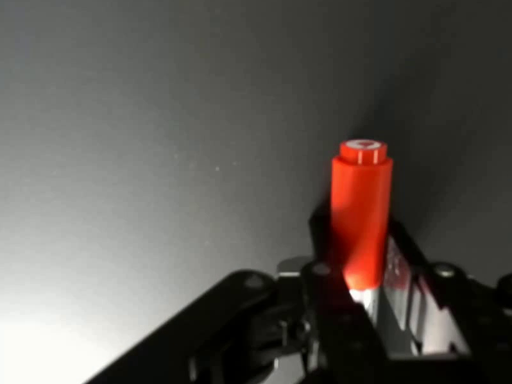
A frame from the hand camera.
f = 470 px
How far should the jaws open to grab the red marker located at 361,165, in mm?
Around 19 mm, I'd say.
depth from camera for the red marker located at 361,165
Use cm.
Roughly 14.7 cm.
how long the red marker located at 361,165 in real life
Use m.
Around 0.051 m, longest side.
